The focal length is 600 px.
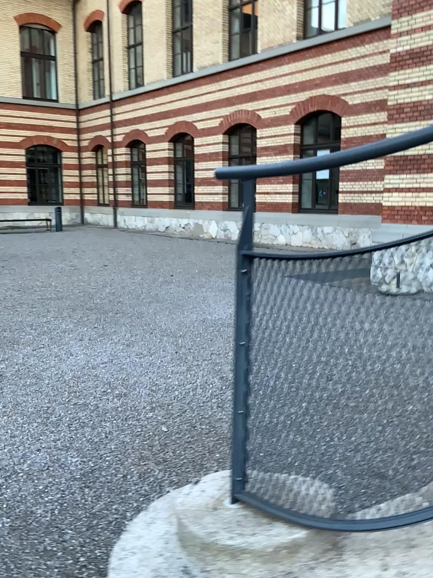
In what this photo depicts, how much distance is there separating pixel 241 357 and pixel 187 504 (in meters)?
0.44

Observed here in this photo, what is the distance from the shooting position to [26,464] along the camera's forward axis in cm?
347

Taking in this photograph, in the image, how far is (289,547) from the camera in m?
1.48

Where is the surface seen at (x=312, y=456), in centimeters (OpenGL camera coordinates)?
(24, -41, -148)

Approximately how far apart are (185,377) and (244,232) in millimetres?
3458

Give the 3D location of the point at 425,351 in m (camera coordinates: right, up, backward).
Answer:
(0.47, -0.14, -1.35)

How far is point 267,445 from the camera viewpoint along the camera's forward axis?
5.08ft

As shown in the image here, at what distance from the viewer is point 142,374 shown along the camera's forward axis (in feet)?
16.1

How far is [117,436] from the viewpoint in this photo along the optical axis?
12.5 feet

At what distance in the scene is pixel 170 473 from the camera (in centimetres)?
336

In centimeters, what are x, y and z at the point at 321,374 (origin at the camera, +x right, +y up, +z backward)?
(25, -20, -144)

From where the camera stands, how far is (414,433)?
1.40 meters

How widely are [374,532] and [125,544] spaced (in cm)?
65

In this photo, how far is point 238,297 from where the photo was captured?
4.85 ft

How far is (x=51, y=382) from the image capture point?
481cm
